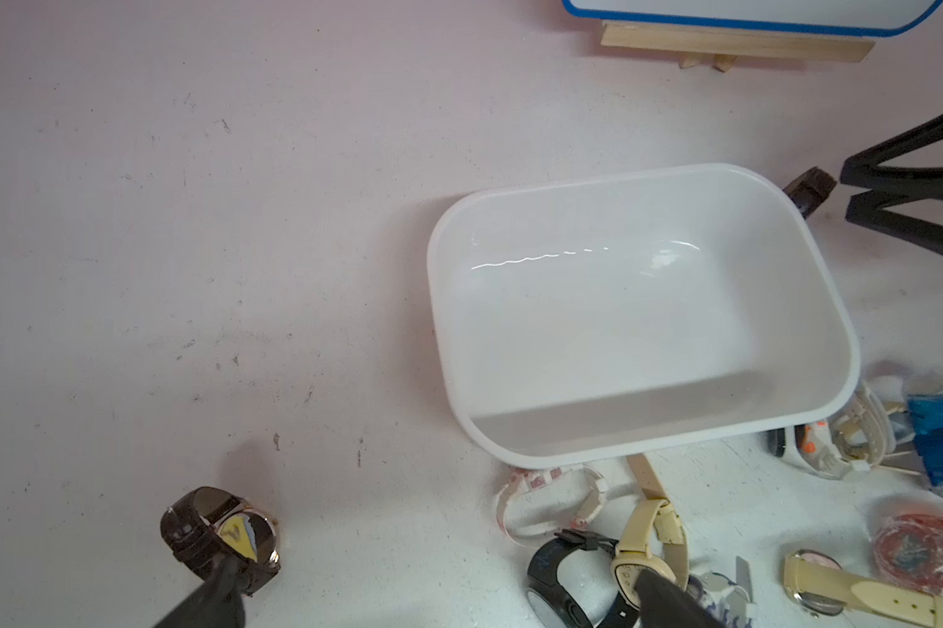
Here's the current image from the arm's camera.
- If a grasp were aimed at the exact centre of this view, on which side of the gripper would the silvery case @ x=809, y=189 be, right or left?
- right
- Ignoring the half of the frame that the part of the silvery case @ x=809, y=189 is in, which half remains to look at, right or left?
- left
